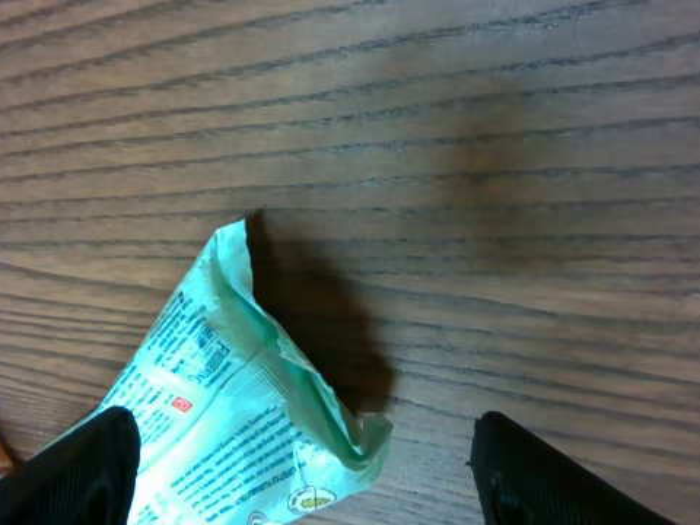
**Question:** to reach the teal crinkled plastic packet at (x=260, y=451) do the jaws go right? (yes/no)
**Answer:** No

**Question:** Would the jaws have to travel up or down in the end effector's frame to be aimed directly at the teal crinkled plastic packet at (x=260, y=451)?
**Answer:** down

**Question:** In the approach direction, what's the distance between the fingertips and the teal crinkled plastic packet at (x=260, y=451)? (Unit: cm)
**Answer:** 2.0

